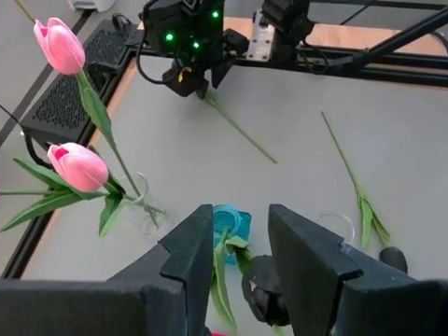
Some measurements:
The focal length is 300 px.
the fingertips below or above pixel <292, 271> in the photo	above
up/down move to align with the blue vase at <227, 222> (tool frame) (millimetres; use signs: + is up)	-136
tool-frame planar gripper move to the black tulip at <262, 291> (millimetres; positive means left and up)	(-16, -58)
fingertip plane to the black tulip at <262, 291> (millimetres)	31
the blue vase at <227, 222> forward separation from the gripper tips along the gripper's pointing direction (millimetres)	240
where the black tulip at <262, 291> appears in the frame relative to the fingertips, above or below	below
